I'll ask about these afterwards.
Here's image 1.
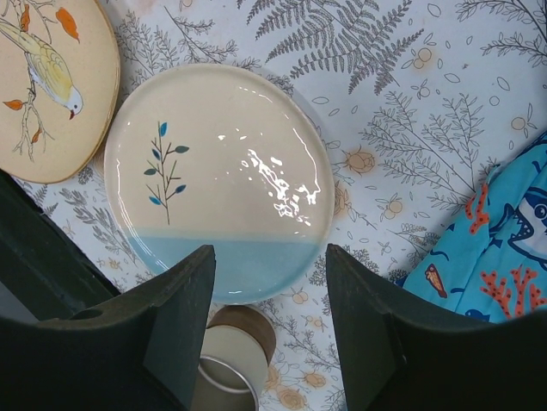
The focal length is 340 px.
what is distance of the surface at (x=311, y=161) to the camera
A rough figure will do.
263 mm

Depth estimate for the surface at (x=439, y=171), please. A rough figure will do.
249 mm

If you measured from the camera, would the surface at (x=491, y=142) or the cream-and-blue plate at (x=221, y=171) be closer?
The surface at (x=491, y=142)

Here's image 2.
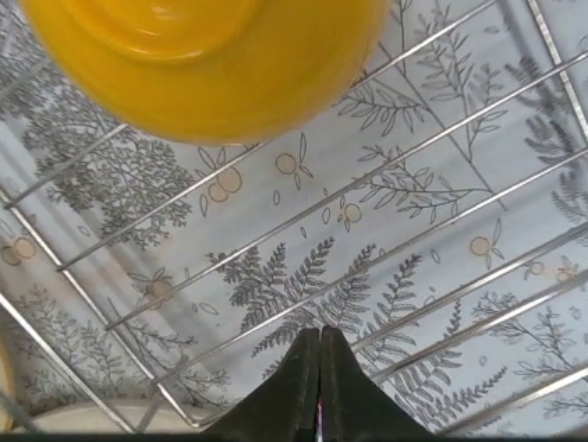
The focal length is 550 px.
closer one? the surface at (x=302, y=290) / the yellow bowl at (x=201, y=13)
The yellow bowl at (x=201, y=13)

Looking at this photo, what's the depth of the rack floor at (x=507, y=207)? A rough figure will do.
222 mm

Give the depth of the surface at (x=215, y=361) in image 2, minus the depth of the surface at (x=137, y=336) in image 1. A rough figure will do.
190 mm

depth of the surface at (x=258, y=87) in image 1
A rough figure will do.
260 mm

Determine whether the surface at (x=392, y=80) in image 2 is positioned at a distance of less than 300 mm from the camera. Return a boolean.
True

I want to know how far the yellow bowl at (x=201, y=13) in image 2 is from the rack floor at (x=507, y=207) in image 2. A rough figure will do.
150 mm

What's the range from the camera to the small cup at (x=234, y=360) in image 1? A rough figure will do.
255 mm

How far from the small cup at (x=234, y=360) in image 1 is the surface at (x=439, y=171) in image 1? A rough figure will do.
209 mm

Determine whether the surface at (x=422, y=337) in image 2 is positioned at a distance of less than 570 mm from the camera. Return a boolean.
True

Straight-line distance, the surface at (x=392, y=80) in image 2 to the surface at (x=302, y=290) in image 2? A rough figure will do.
95 mm

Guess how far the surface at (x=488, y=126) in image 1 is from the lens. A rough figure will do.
232 mm

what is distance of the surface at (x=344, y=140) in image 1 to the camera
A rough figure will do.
259 mm

